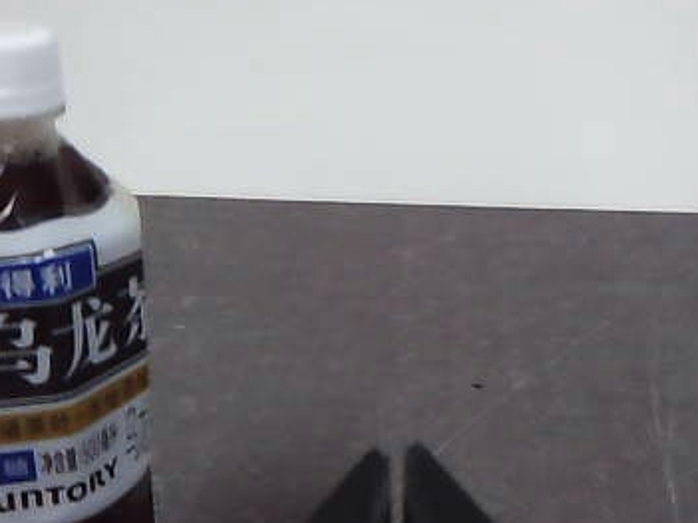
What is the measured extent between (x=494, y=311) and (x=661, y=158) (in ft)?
0.83

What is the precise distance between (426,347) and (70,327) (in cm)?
33.6

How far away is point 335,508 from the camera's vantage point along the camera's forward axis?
0.10m

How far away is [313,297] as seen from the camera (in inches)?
22.54

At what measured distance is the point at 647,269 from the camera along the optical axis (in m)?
0.62

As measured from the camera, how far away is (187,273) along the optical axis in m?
0.60

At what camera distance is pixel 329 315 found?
0.55 metres

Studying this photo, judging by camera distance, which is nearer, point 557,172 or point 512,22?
point 512,22

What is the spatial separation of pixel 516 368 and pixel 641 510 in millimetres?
125

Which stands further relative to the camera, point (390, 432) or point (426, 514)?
point (390, 432)

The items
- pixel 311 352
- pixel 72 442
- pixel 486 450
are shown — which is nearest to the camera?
pixel 72 442

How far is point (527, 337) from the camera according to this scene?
1.728 feet

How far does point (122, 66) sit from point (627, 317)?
42.1 cm

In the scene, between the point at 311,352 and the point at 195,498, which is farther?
the point at 311,352

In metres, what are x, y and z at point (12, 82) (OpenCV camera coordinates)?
(-0.070, -0.037, 0.191)

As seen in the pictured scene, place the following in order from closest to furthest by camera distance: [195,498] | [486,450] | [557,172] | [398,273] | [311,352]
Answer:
[195,498] < [486,450] < [311,352] < [398,273] < [557,172]

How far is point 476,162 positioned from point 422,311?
209 mm

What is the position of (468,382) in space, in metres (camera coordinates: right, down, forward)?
(0.064, 0.065, 0.476)

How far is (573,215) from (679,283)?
14.0 centimetres

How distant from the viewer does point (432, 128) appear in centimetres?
71.5

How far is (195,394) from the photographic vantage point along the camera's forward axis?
18.16 inches

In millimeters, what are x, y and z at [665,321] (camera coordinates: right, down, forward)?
(197, 37, 549)

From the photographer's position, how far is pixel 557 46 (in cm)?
68.5
